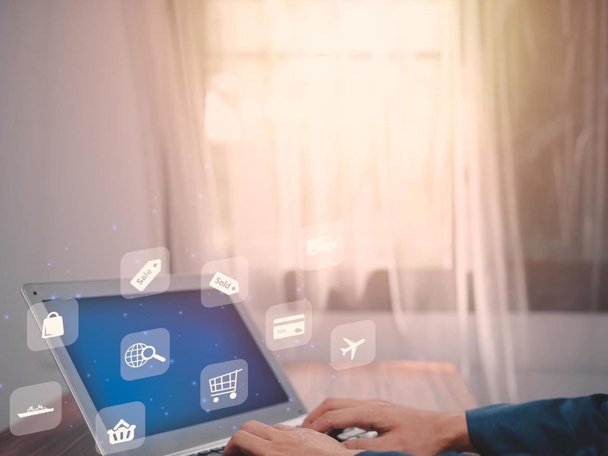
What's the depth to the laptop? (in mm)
650
